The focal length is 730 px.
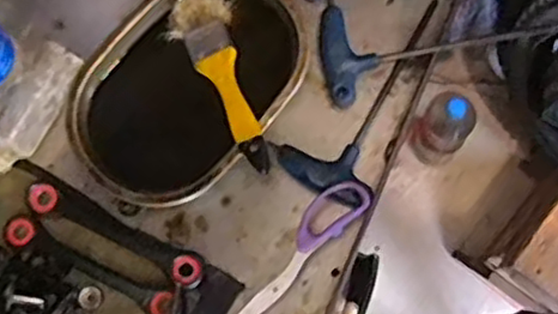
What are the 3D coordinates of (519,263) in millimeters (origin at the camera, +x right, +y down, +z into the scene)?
(344, 152, 1019)

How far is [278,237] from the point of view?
0.613 meters

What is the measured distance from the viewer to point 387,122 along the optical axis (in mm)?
615

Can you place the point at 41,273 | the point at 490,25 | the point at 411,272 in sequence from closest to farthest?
1. the point at 41,273
2. the point at 490,25
3. the point at 411,272

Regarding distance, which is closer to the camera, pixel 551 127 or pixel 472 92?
pixel 551 127

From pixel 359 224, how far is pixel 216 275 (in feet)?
0.412

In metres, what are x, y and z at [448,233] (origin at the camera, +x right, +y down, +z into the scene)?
(0.335, 0.150, 1.421)

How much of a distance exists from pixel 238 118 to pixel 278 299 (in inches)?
5.93

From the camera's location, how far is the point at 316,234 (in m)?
0.598

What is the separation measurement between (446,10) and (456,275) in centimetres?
86.8

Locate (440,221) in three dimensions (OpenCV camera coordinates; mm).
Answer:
(320, 127, 1429)

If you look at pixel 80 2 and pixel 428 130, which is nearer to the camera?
pixel 80 2

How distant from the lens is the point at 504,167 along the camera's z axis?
1423 millimetres

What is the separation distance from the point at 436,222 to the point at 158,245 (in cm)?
91.0

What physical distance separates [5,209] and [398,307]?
91.3cm

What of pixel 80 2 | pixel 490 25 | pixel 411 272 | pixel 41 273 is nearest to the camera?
pixel 41 273

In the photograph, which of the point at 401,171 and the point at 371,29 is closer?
the point at 371,29

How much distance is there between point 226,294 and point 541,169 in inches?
37.75

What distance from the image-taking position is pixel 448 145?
1.242 m

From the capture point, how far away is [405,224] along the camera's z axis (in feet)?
4.731

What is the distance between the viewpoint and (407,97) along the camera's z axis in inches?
24.37

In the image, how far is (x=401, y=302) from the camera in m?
1.387

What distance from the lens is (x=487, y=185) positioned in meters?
1.424
